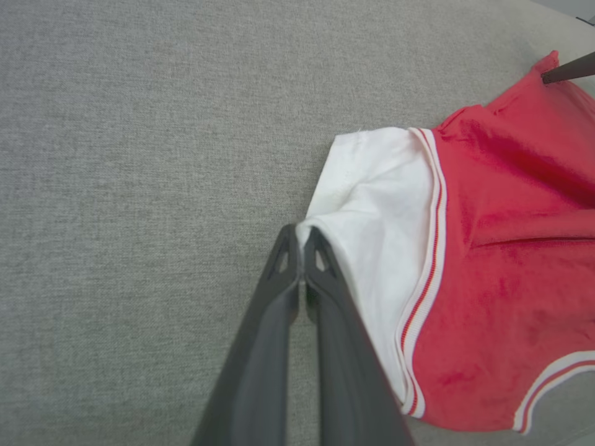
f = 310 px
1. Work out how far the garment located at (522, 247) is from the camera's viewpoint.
approximately 204 mm
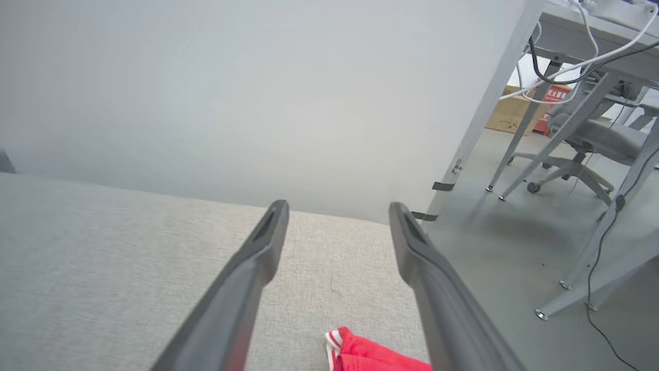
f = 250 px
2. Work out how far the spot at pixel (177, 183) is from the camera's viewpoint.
approximately 646 mm
